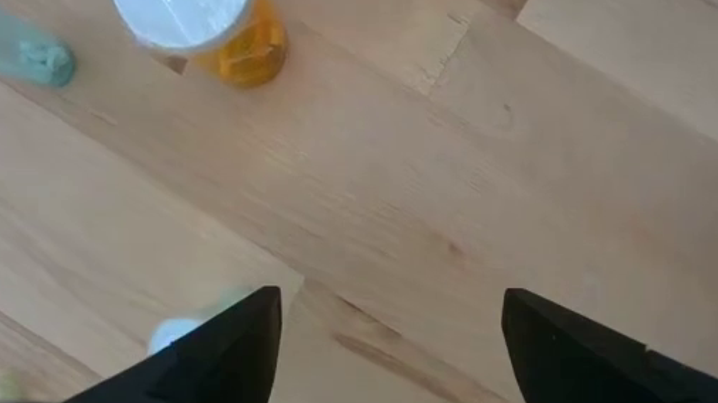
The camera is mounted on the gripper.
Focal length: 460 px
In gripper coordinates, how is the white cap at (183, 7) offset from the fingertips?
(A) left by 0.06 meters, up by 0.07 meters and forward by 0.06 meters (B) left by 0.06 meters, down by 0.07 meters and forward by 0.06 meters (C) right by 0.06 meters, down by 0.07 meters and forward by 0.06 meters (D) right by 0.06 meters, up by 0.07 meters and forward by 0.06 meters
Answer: A
